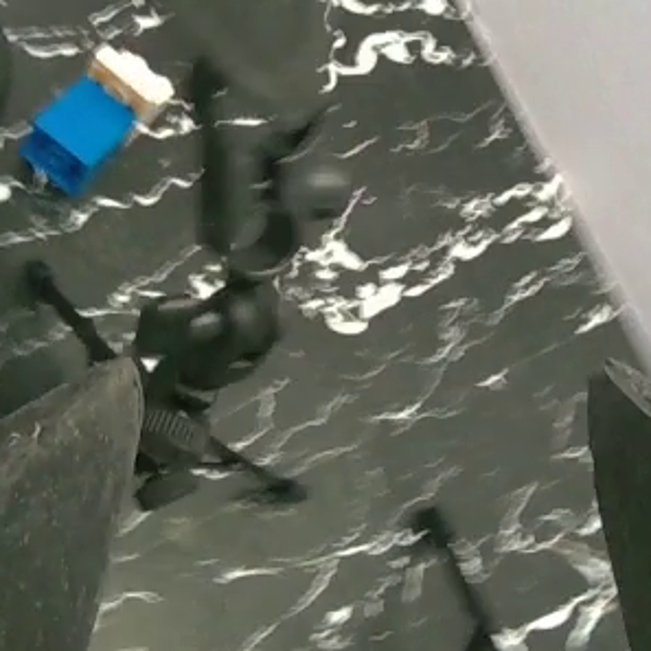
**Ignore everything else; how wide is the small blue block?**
About 3.4 cm, judging by the image.

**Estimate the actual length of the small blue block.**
I make the small blue block about 4.9 cm.

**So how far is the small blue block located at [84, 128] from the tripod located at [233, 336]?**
It comes to 22.9 cm.

